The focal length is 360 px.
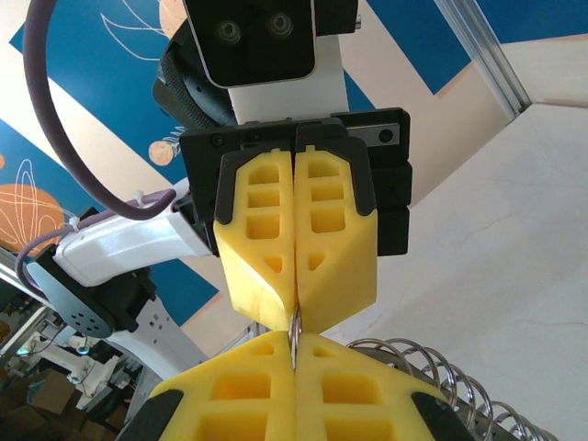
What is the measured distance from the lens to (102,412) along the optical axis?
1388 millimetres

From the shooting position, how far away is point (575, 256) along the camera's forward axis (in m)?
0.444

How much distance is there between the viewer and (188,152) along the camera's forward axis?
0.155m

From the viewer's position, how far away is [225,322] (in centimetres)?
89.3

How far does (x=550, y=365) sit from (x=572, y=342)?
34mm

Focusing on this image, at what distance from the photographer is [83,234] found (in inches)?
14.08

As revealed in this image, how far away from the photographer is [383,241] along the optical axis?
6.71 inches

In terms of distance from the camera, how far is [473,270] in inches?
21.22

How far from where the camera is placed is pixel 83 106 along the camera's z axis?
678 millimetres

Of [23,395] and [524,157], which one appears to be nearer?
[524,157]

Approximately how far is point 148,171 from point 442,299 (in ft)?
1.962

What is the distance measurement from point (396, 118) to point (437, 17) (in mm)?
682

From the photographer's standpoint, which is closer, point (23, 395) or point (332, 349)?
point (332, 349)

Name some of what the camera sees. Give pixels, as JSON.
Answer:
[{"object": "keyring", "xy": [294, 328]}]

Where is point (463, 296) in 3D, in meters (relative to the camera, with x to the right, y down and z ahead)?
(0.249, 0.110, 0.521)

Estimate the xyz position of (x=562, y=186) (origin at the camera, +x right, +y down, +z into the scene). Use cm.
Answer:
(40.1, -5.1, 52.9)

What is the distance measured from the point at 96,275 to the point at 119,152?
42.7cm
